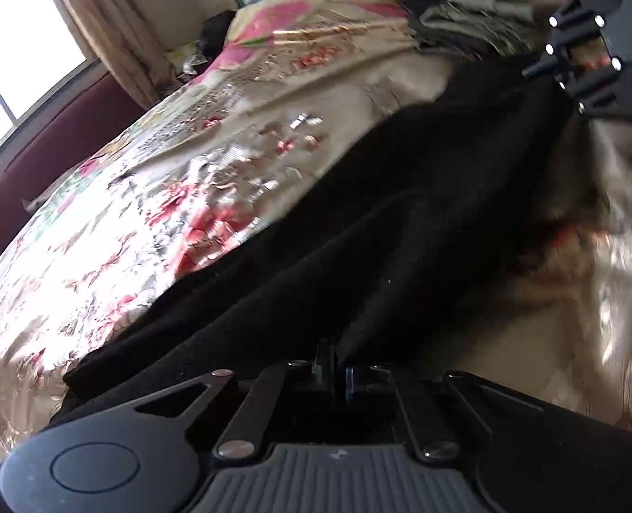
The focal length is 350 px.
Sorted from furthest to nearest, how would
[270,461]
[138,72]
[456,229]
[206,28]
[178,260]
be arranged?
[138,72]
[206,28]
[178,260]
[456,229]
[270,461]

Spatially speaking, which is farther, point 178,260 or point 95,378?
point 178,260

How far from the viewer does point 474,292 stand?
172mm

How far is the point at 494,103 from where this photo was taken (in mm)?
218

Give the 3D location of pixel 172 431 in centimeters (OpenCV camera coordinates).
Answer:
(-3.1, 3.7, 6.3)

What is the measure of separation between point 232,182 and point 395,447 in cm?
36.2

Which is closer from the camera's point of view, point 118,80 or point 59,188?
point 59,188

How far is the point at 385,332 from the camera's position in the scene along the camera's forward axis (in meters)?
0.144

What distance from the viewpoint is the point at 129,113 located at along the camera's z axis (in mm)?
1799

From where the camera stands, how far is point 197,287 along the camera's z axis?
0.237 metres

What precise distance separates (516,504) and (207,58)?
180.3 cm

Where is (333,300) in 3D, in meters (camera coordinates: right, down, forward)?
(0.008, 0.021, 0.167)

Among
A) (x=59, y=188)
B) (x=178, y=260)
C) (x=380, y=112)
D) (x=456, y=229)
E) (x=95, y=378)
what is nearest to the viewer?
(x=456, y=229)

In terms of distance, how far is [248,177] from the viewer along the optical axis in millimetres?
375

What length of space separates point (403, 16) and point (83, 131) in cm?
193.0

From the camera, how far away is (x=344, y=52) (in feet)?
2.012

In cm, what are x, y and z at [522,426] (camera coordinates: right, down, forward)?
(4.4, 3.7, 5.9)

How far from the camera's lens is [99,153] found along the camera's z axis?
0.996 metres

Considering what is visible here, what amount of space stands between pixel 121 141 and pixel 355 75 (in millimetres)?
807

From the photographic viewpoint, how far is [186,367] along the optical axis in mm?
166

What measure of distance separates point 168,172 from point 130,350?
38.1cm

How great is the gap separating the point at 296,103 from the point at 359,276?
414 millimetres

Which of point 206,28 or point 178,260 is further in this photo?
point 206,28
